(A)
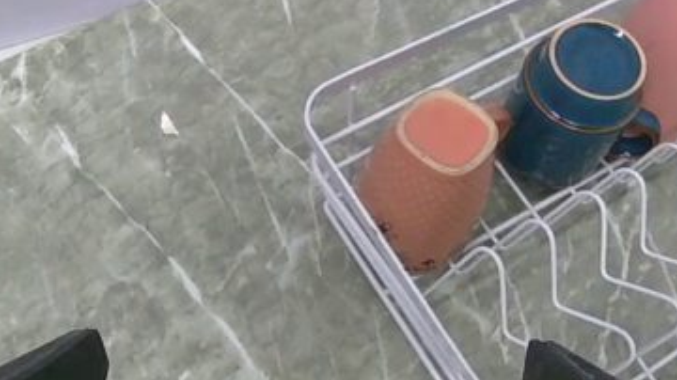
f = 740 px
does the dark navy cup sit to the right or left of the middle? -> right
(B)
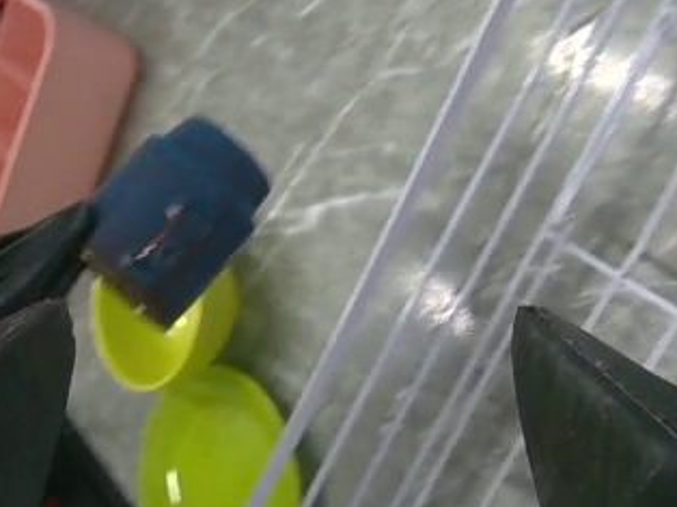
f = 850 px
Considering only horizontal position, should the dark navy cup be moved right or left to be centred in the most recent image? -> right
